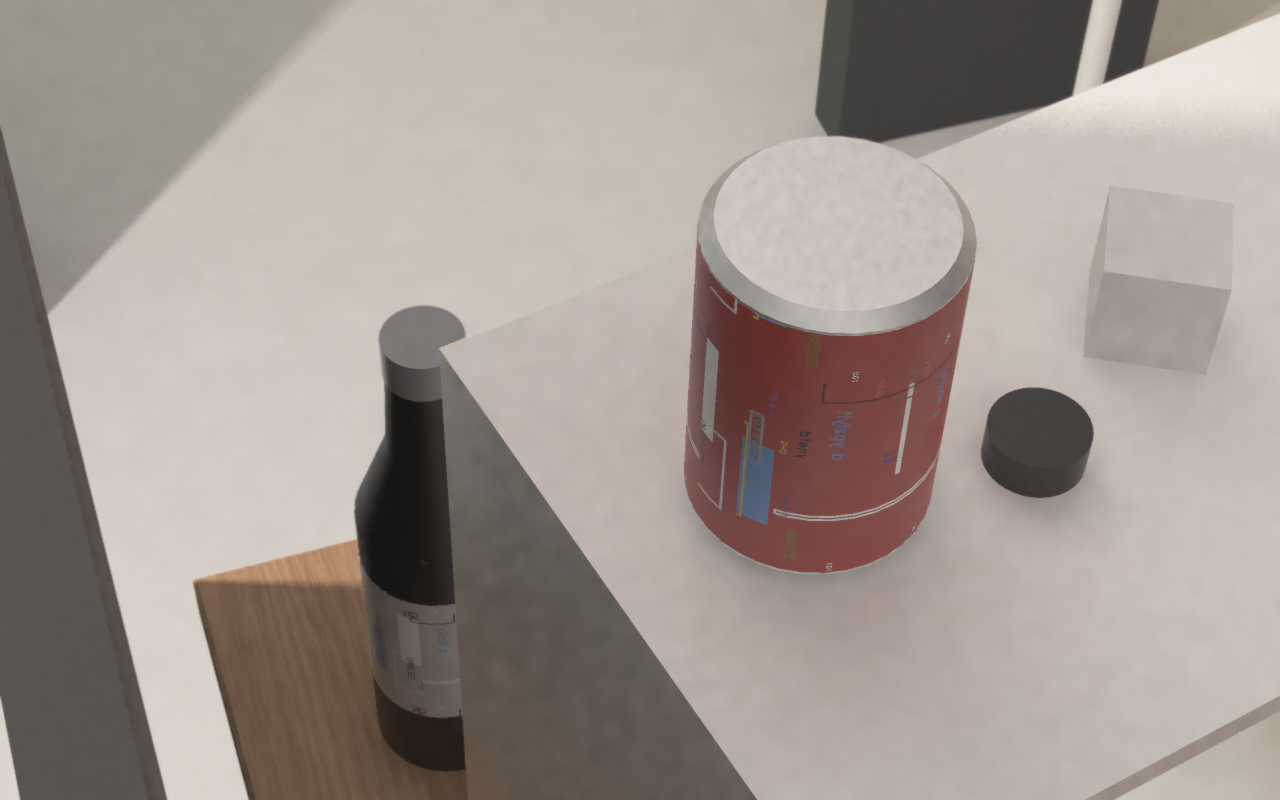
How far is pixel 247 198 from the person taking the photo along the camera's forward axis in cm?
250.2

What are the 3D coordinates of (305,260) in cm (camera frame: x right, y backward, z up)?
(-35.3, -244.3, 14.7)

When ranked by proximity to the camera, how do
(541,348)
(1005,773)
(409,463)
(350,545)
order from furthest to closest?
(350,545), (409,463), (541,348), (1005,773)

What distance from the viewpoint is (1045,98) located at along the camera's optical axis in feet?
8.580

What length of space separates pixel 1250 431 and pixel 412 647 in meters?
0.339

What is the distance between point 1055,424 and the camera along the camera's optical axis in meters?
0.693

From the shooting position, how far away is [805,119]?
2606 millimetres

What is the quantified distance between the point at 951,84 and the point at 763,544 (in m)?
1.950

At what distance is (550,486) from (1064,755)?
0.170m

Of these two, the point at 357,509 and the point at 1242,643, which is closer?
the point at 1242,643

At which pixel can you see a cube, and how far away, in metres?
(1159, 280), 0.701 metres

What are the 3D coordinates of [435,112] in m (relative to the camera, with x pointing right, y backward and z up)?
(-0.229, -2.600, 0.323)

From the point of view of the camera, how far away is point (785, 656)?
2.142ft

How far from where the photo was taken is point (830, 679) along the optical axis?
2.127 feet

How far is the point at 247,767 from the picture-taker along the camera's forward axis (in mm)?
954

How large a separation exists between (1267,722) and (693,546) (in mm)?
391

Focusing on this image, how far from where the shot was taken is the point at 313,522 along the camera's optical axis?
7.258ft

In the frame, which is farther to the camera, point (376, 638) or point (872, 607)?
point (376, 638)
